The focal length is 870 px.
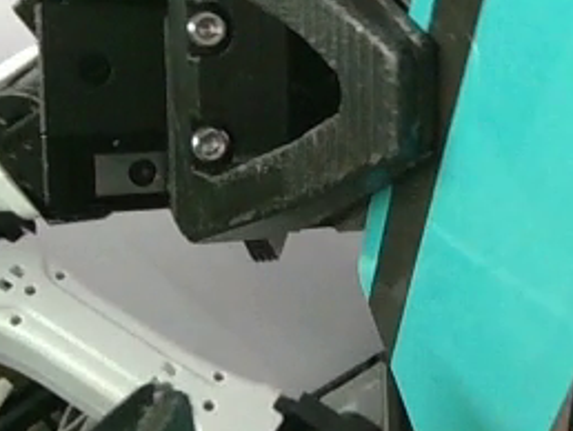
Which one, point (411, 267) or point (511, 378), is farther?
point (411, 267)

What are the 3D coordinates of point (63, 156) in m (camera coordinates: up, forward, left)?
(0.012, 0.183, 0.046)

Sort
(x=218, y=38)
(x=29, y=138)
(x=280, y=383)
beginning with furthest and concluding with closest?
(x=280, y=383) → (x=29, y=138) → (x=218, y=38)

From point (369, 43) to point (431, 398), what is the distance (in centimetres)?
4.7

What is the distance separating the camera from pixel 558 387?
8.4 cm

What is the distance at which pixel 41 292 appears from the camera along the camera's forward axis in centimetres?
49.4

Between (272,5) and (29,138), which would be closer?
(272,5)

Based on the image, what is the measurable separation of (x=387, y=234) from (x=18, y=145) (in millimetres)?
239

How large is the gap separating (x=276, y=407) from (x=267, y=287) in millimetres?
322

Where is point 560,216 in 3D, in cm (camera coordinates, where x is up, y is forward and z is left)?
(0.0, 8.0, -2.6)

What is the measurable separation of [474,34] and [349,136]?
28 millimetres

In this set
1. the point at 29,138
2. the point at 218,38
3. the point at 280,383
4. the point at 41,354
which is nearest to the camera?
the point at 218,38

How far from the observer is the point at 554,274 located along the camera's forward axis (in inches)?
3.26

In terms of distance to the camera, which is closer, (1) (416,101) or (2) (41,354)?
(1) (416,101)

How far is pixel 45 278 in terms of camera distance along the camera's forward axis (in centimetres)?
50.1

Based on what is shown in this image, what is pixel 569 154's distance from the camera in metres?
0.078

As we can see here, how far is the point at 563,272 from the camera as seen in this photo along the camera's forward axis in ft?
0.265

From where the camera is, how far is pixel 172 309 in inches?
32.32

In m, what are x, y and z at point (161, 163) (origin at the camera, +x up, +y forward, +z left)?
(0.012, 0.188, 0.026)

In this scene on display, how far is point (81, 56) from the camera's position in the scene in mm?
176

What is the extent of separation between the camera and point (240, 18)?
0.156m

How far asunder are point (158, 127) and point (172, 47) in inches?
0.97
